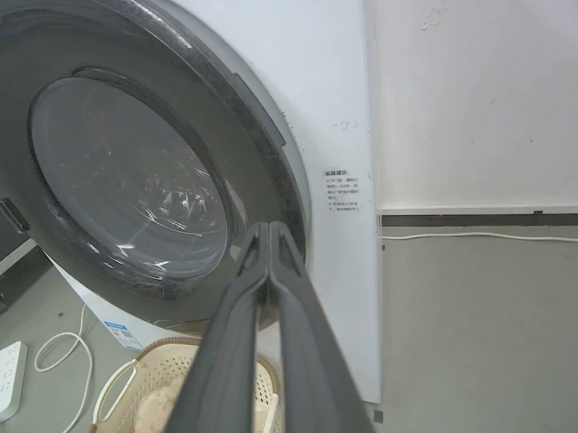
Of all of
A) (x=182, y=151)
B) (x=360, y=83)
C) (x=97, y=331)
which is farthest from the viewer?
(x=97, y=331)

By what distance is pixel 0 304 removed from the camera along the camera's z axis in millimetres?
950

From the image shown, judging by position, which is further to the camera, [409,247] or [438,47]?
[409,247]

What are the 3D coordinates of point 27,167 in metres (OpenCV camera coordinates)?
(-0.379, -0.072, 0.389)

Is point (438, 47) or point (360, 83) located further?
point (438, 47)

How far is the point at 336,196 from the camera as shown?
294 mm

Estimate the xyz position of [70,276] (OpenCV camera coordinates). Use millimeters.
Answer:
(-449, 125, 564)

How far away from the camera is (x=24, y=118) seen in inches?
13.00

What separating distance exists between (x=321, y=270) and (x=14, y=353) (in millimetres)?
989

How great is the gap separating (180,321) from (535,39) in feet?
2.80

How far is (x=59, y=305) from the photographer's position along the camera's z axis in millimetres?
947

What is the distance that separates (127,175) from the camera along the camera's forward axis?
16.35 inches

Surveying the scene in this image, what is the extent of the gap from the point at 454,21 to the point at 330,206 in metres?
0.58

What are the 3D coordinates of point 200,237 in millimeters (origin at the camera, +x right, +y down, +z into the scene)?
(-137, 32, 447)

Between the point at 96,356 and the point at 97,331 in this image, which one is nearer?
the point at 96,356

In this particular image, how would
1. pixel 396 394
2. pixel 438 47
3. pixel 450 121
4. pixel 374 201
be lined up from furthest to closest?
pixel 450 121, pixel 438 47, pixel 396 394, pixel 374 201

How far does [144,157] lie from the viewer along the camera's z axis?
0.39 meters

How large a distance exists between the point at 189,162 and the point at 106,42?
0.521ft

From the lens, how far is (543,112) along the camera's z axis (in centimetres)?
67.9

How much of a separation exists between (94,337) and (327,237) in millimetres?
829

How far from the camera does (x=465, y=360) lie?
1.972ft

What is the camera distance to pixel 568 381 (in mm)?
536
